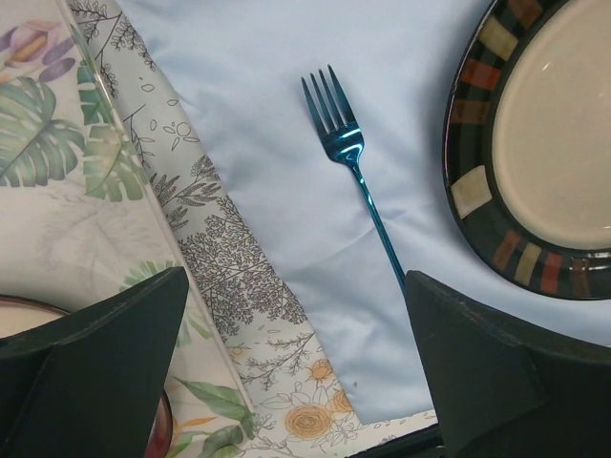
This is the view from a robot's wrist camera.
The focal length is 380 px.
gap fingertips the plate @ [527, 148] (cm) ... 16.8
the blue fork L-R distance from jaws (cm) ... right: 2.6
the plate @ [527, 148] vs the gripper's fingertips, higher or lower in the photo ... higher
